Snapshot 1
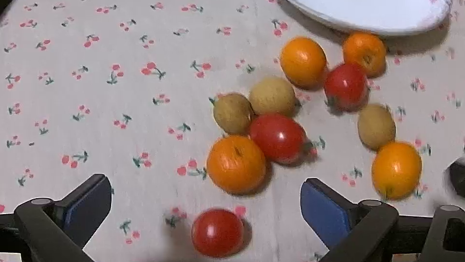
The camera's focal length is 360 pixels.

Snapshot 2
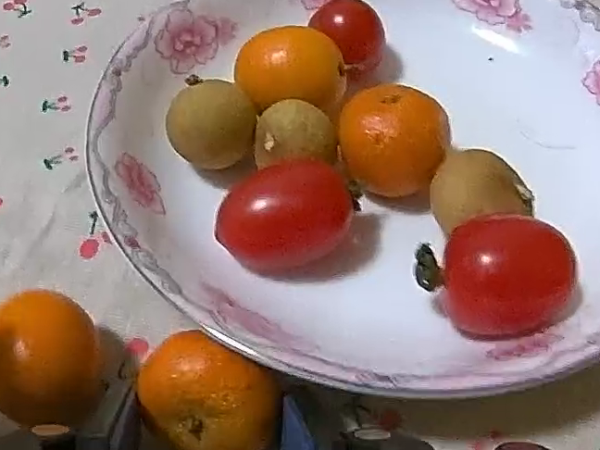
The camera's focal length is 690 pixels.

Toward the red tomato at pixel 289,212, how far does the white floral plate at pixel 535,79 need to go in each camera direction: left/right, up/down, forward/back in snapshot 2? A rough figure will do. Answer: left: 4 inches / down: 2 inches / back: 2 inches
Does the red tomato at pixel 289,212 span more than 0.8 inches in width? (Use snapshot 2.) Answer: yes
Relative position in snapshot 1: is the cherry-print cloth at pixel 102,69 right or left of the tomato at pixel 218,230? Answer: left
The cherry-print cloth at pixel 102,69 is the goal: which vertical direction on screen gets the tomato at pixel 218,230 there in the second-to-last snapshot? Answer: up
